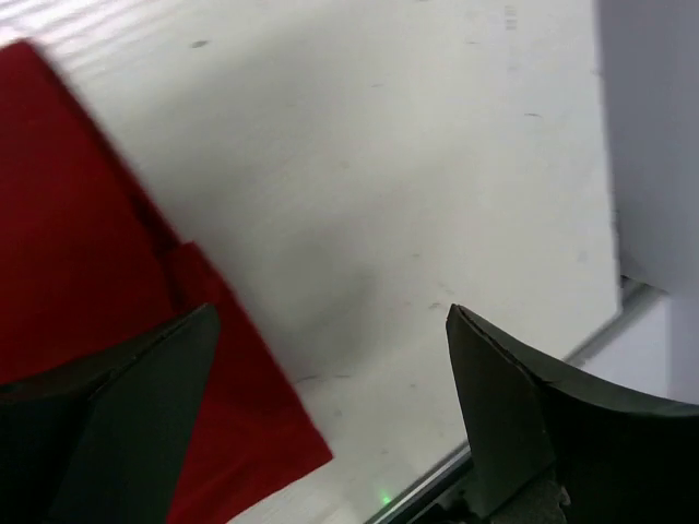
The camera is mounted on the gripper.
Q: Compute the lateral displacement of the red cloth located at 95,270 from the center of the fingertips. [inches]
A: Left by 3 inches.
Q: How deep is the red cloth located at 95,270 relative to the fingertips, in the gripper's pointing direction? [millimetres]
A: 17 millimetres.
